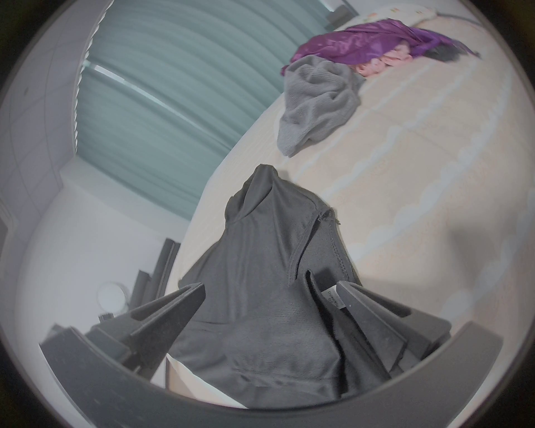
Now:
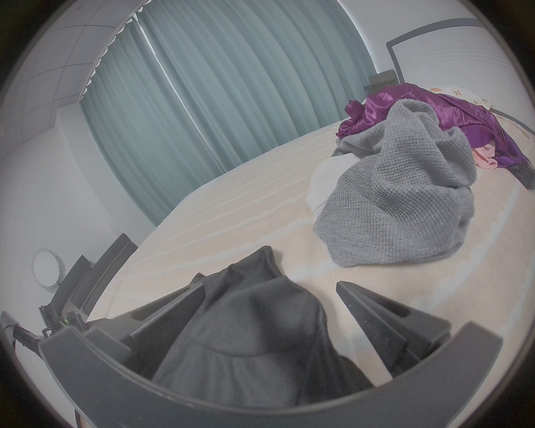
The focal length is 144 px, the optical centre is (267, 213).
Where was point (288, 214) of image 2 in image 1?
[270, 150]
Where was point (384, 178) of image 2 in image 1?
[290, 109]
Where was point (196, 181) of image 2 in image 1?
[210, 168]
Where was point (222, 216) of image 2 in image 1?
[237, 173]
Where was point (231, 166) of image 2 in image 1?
[234, 143]
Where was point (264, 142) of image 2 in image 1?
[254, 111]
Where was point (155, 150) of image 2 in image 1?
[165, 158]
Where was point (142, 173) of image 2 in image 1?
[163, 182]
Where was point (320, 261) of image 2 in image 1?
[282, 160]
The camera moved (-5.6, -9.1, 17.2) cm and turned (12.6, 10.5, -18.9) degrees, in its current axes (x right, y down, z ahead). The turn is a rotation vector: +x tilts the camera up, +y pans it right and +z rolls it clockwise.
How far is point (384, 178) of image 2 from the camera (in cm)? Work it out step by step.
Match in image 1: (290, 109)
Lens distortion: too large to triangulate
Estimated depth ≈ 10.5 cm
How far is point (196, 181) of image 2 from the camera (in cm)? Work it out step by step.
Match in image 1: (210, 168)
Lens distortion: too large to triangulate
Estimated depth ≈ 149.4 cm
